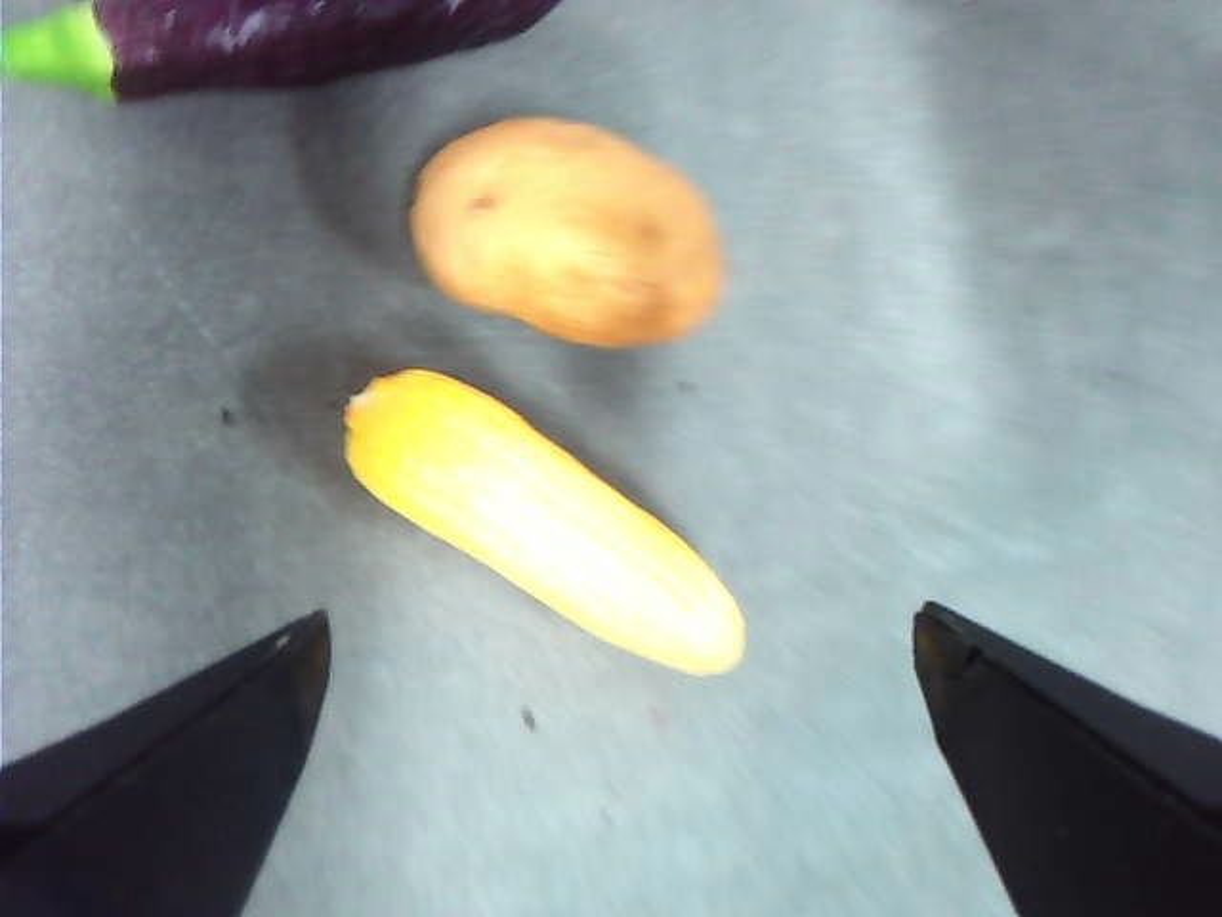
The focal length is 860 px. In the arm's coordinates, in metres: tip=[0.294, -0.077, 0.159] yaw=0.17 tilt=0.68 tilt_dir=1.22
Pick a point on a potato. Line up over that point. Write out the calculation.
Potato: pixel (548, 220)
Where the gripper would land: (452, 646)
Error right in the image ≈ 0.012 m
Error up in the image ≈ 0.112 m
Image right, in the arm's axes = (cos(yaw), sin(yaw)) = (cos(0.17), sin(0.17)) = (0.986, 0.169)
Image up, in the arm's axes = (-sin(yaw), cos(yaw)) = (-0.169, 0.986)
Move = error right · image right + error up · image up = 0.012 · (0.986, 0.169) + 0.112 · (-0.169, 0.986) = (-0.007, 0.112) m
Target = tip + move = (0.294, -0.077) + (-0.007, 0.112) = (0.287, 0.035) m
Length of the move = √((-0.007)² + 0.112²) = 0.112 m
Lined up before moving (within 0.02 m)? 0.112 ≥ 0.02, so no
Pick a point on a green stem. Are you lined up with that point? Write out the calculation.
Green stem: pixel (62, 46)
Where the gripper would land: (452, 646)
Error right in the image ≈ -0.113 m
Error up in the image ≈ 0.154 m
Image right, in the arm's axes = (cos(yaw), sin(yaw)) = (cos(0.17), sin(0.17)) = (0.986, 0.169)
Image up, in the arm's axes = (-sin(yaw), cos(yaw)) = (-0.169, 0.986)
Move = error right · image right + error up · image up = -0.113 · (0.986, 0.169) + 0.154 · (-0.169, 0.986) = (-0.137, 0.133) m
Target = tip + move = (0.294, -0.077) + (-0.137, 0.133) = (0.157, 0.056) m
Length of the move = √((-0.137)² + 0.133²) = 0.191 m
Lined up (within 0.02 m)? 0.191 ≥ 0.02, so no
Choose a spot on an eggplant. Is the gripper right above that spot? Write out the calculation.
Eggplant: pixel (121, 48)
Where the gripper would land: (452, 646)
Error right in the image ≈ -0.098 m
Error up in the image ≈ 0.155 m
Image right, in the arm's axes = (cos(yaw), sin(yaw)) = (cos(0.17), sin(0.17)) = (0.986, 0.169)
Image up, in the arm's axes = (-sin(yaw), cos(yaw)) = (-0.169, 0.986)
Move = error right · image right + error up · image up = -0.098 · (0.986, 0.169) + 0.155 · (-0.169, 0.986) = (-0.123, 0.136) m
Target = tip + move = (0.294, -0.077) + (-0.123, 0.136) = (0.171, 0.059) m
Length of the move = √((-0.123)² + 0.136²) = 0.183 m
Lined up (within 0.02 m)? 0.183 ≥ 0.02, so no
